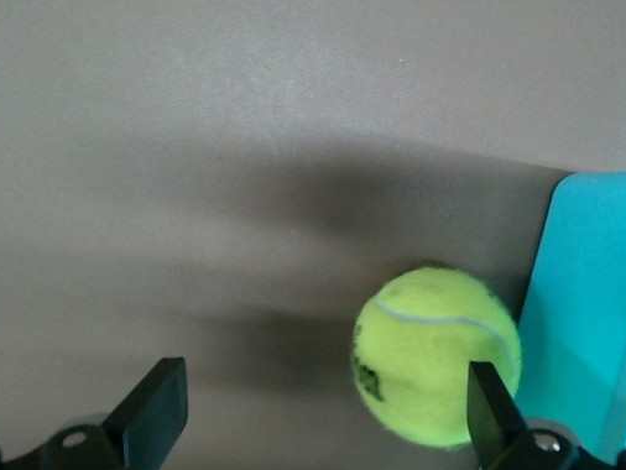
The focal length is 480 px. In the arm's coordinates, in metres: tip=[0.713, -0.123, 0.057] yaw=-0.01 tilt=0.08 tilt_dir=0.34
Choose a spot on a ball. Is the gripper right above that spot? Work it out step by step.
Ball: at (437, 354)
Going straight down, the gripper lands at: (329, 316)
Gap right in the picture ≈ 0.037 m
Gap up in the picture ≈ 0.004 m
Picture right, in the arm's axes = (cos(yaw), sin(yaw)) = (cos(-0.01), sin(-0.01)) = (1.000, -0.010)
Picture up, in the arm's axes = (-sin(yaw), cos(yaw)) = (0.010, 1.000)
Move = gap right * picture right + gap up * picture up = 0.037 * (1.000, -0.010) + 0.004 * (0.010, 1.000) = (0.037, 0.004) m
New position = tip + move = (0.713, -0.123) + (0.037, 0.004) = (0.750, -0.119) m
Distance to move = sqrt(0.037^2 + 0.004^2) = 0.037 m
Lined up (within 0.02 m)? 0.037 >= 0.02, so no
